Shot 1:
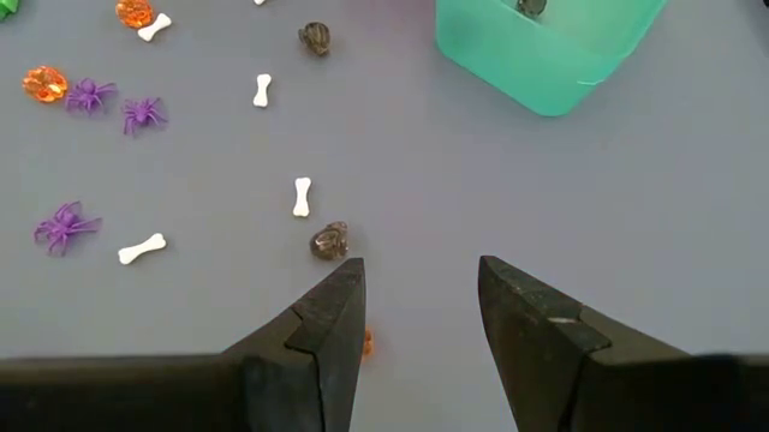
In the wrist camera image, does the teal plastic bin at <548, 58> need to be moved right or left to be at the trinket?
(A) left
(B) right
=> (A) left
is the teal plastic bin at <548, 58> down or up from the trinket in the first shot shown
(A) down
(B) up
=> (B) up
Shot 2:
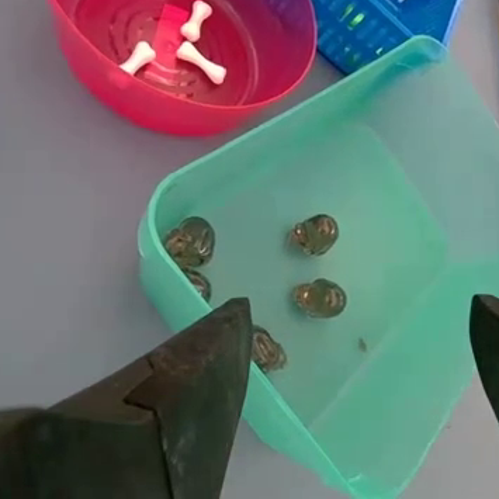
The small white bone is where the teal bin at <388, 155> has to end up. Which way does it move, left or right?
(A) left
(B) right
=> (A) left
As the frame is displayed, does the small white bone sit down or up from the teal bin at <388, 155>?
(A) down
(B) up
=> (B) up
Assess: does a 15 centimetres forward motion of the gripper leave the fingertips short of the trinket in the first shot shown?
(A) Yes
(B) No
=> (B) No
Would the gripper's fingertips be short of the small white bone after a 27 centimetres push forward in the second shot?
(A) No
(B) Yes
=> (A) No
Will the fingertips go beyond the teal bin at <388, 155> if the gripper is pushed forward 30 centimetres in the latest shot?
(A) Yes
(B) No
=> (A) Yes
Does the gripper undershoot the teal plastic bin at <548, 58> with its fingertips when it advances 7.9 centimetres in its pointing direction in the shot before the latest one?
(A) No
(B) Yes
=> (B) Yes
